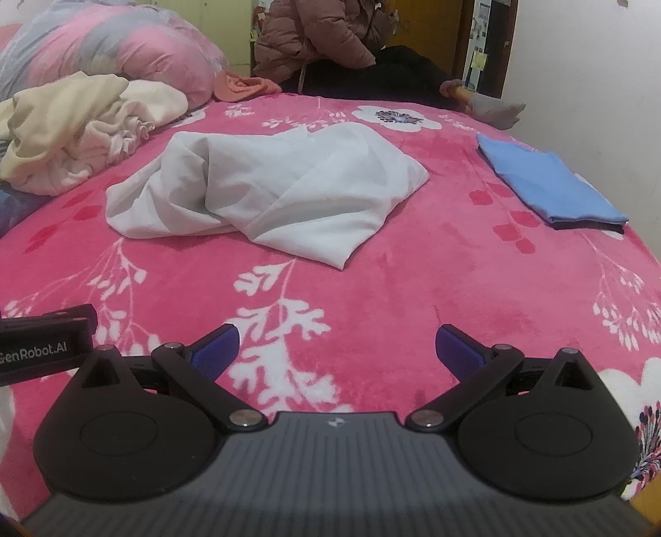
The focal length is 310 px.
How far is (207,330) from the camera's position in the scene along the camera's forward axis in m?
0.20

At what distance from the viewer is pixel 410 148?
535 millimetres

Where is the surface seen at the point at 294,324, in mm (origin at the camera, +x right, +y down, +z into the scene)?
(-29, 46, 210)

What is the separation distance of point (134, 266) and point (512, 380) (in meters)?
0.29

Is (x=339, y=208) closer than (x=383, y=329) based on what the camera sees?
No

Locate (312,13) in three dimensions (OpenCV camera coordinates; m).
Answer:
(-0.070, -0.712, 0.693)

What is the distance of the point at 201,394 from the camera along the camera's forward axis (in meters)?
0.06

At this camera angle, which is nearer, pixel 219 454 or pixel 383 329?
pixel 219 454

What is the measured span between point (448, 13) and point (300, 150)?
2564mm

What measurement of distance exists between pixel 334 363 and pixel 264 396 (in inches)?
1.96

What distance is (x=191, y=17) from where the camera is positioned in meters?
1.40

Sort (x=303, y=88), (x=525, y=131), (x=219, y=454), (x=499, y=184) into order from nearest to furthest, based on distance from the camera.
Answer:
(x=219, y=454)
(x=499, y=184)
(x=303, y=88)
(x=525, y=131)

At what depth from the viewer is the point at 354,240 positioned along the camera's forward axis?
0.915ft

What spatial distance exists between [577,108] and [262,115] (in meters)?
1.46

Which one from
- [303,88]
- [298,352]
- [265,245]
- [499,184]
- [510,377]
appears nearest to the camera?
[510,377]

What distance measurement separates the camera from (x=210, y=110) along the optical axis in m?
0.68

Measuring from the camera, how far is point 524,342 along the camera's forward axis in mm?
210

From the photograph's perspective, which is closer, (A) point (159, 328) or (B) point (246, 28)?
(A) point (159, 328)

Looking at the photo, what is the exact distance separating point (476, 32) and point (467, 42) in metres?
0.17

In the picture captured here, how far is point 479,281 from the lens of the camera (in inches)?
10.47

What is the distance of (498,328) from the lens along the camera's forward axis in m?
0.22

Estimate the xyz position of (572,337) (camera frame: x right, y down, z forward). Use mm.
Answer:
(214, 72, 213)
